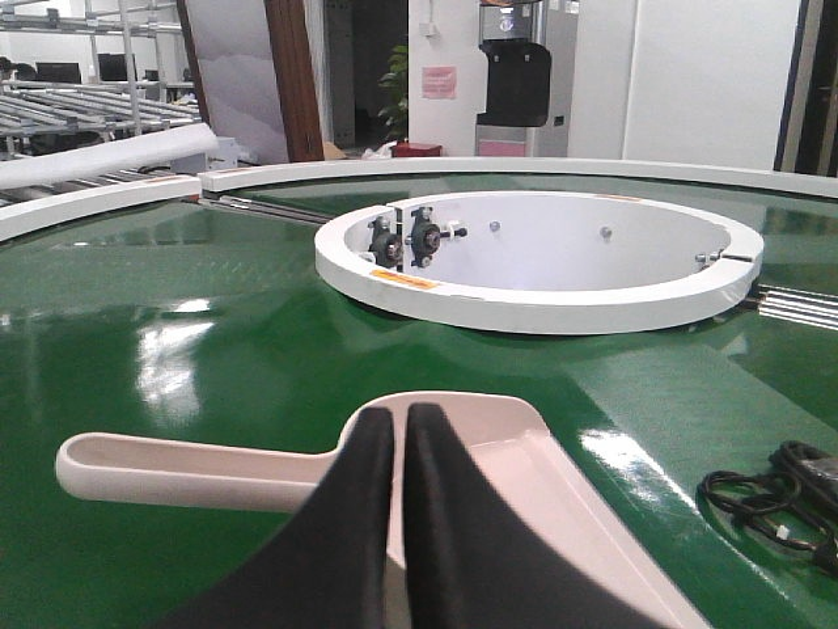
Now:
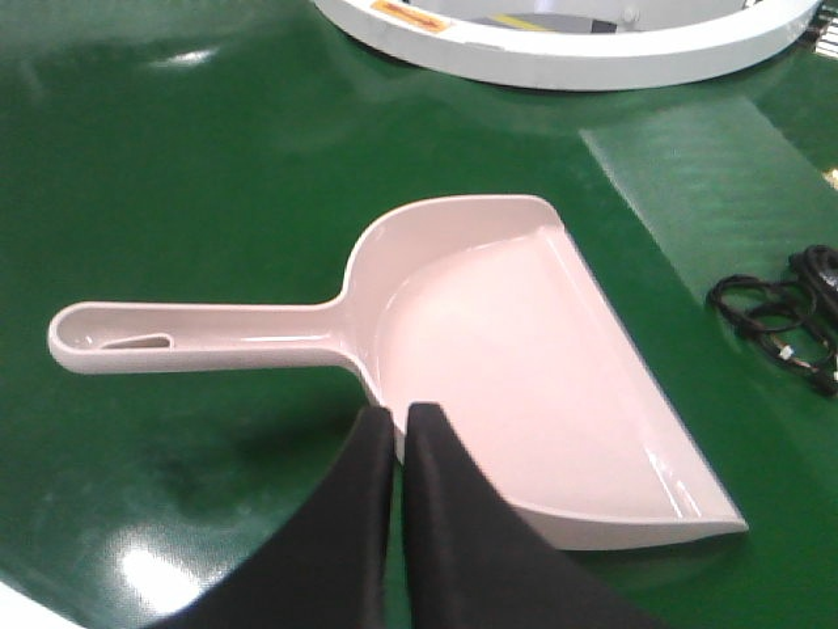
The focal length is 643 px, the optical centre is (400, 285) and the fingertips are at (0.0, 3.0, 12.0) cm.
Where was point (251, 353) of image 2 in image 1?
[248, 484]
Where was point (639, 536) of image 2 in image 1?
out of view
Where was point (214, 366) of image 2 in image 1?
[209, 497]
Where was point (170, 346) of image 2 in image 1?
[169, 477]
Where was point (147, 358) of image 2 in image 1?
[146, 480]
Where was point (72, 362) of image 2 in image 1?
[77, 481]
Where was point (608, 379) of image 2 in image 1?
[607, 561]
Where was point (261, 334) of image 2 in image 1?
[258, 477]
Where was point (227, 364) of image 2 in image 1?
[221, 497]
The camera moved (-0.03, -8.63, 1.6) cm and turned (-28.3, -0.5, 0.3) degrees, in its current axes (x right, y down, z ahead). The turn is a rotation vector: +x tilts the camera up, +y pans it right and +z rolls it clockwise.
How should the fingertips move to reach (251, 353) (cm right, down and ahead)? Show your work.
Match in image 1: (248, 484)
Lens distortion: small
Corrected for the turn = (248, 484) rotated by (28.3, 0.5, -0.3) degrees = (258, 160)
Disparity in y = 160 − 353 = -193 px
Pixels from centre = 160 − 285 = -125 px
Depth = (focal length × move down − pixels from centre × move ahead) ÷ disparity = (643 × (-8.63) − (-125) × 1.6) ÷ (-193) = (-5549.09 − (-200)) ÷ (-193) = -5349.09 ÷ (-193) = 27.7 cm
Right of the camera = (x − centre x) × depth ÷ focal length = (251 − 400) × 27.7 ÷ 643 = -6.4 cm
Down from the camera = (y − centre y) × depth ÷ focal length = (353 − 285) × 27.7 ÷ 643 = 2.9 cm
From the fingertips = (right, down, depth) − fingertips = (-6.4, 2.9, 27.7) − (0.0, 3.0, 12.0) = (-6.4, -0.1, 15.7) cm
Between the fingers? no
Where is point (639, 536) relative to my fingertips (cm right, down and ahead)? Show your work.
Match in image 1: out of view, so can't triangulate
Depth by eye ≈ 28.7 cm
Right of the camera = (x − centre x) × depth ÷ focal length = (639 − 400) × 28.7 ÷ 643 = 10.7 cm
Down from the camera = (y − centre y) × depth ÷ focal length = (536 − 285) × 28.7 ÷ 643 = 11.2 cm
From the fingertips = (right, down, depth) − fingertips = (10.7, 11.2, 28.7) − (0.0, 3.0, 12.0) = (10.7, 8.2, 16.7) cm
Between the fingers? no
